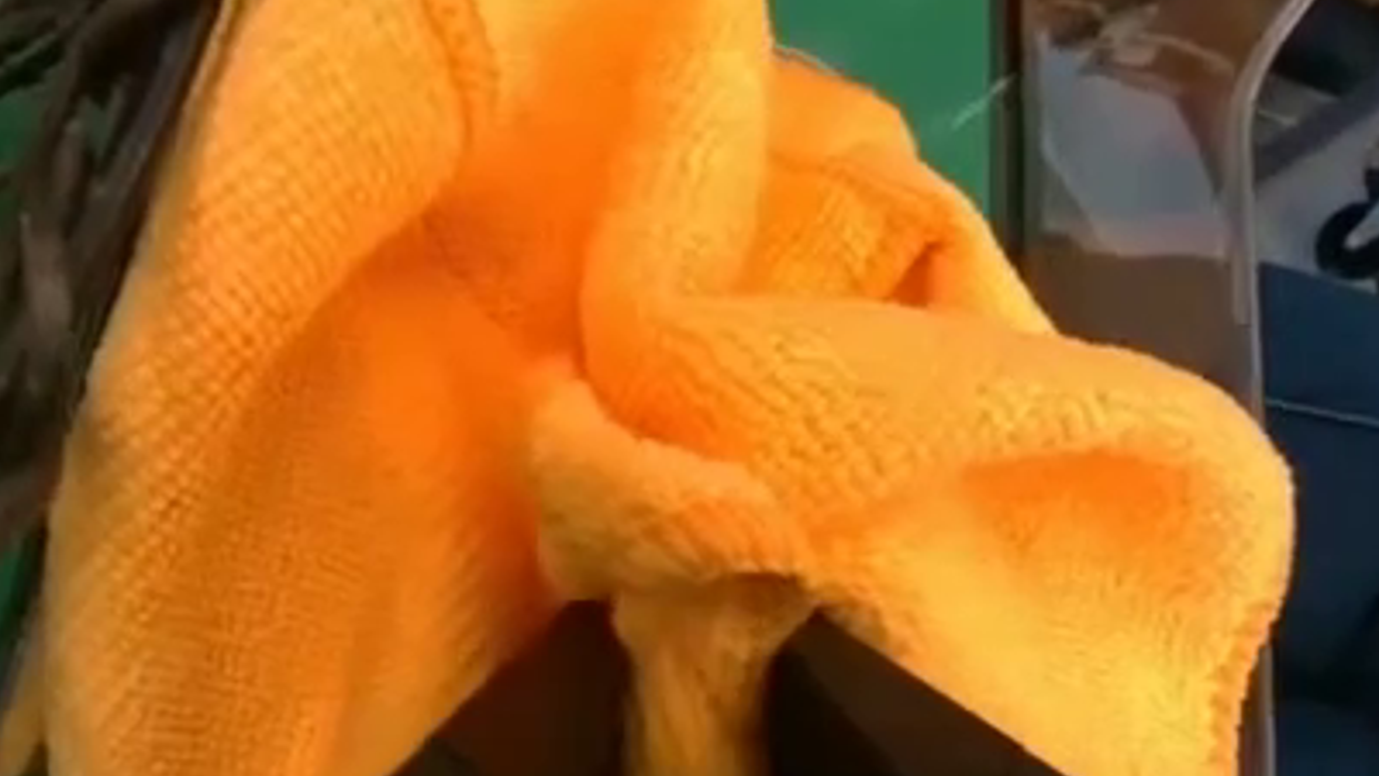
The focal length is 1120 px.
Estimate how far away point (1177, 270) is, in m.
0.22
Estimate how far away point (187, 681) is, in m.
0.10
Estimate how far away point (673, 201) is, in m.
0.10
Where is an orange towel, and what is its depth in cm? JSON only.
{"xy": [474, 346], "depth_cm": 10.9}
